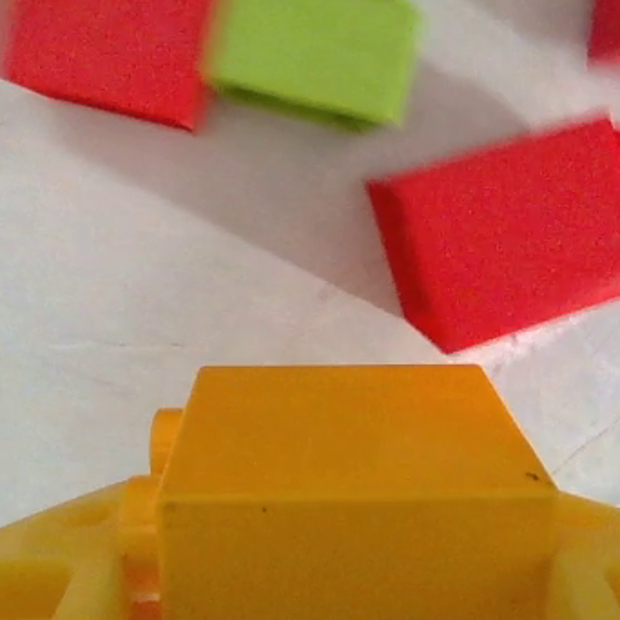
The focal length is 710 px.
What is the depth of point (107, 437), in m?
0.145
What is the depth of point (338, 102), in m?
0.114
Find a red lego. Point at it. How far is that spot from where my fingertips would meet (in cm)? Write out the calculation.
Where the fingertips would meet: pixel (332, 523), depth ≈ 9.3 cm
Red lego: pixel (512, 234), depth ≈ 11.8 cm
Forward = object depth − fingertip depth = 11.8 − 9.3 = 2.5 cm
Right of the fingertips ≈ 3.0 cm
Down from the fingertips ≈ -3.8 cm
Straight-line distance = √(forward² + right² + down²) = √(2.5² + 3.0² + (-3.8)²) = 5.4 cm
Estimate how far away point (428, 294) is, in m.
0.119
